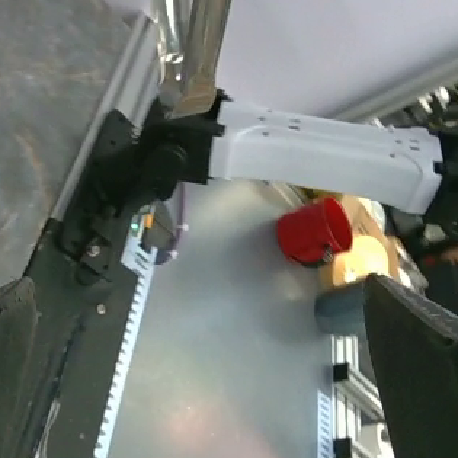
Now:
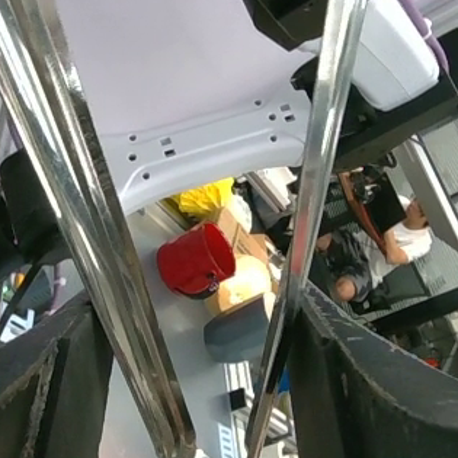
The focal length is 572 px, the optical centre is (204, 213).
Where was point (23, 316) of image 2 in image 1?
[148, 250]
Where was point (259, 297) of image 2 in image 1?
[373, 275]
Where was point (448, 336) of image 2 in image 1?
out of view
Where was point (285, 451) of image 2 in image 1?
[383, 435]
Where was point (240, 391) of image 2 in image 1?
[345, 365]
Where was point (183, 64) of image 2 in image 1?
[319, 40]
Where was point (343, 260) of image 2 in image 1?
out of view
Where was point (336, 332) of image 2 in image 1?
on the gripper
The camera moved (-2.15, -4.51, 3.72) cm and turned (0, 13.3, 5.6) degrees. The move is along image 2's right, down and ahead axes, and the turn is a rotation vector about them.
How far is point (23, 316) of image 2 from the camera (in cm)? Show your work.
Match in image 1: (148, 250)
Lens distortion: small
Corrected for the turn = (148, 250) rotated by (0, -13.3, -5.6) degrees = (13, 264)
Disparity in y = 264 − 316 = -52 px
Pixels from centre = 264 − 213 = 51 px
Depth = (focal length × move down − pixels from centre × move ahead) ÷ disparity = (572 × (-4.51) − 51 × 3.72) ÷ (-52) = (-2579.72 − 189.72) ÷ (-52) = -2769.44 ÷ (-52) = 53.3 cm
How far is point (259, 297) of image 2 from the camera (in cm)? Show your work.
Match in image 1: (373, 275)
Lens distortion: small
Corrected for the turn = (373, 275) rotated by (0, -13.3, -5.6) degrees = (241, 263)
Disparity in y = 263 − 297 = -34 px
Pixels from centre = 263 − 213 = 50 px
Depth = (focal length × move down − pixels from centre × move ahead) ÷ disparity = (572 × (-4.51) − 50 × 3.72) ÷ (-34) = (-2579.72 − 186) ÷ (-34) = -2765.72 ÷ (-34) = 81.3 cm
